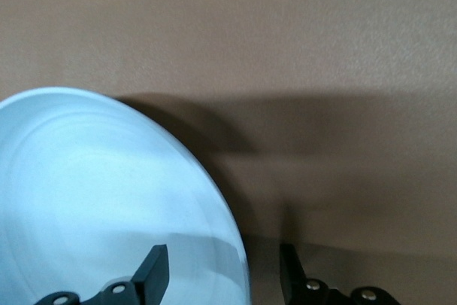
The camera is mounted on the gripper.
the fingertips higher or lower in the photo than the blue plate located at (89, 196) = Lower.
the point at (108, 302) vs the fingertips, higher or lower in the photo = Lower.
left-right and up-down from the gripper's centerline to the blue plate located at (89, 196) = Left 3.5 inches, then up 1.1 inches.
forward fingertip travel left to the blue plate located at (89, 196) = 1.2 inches.
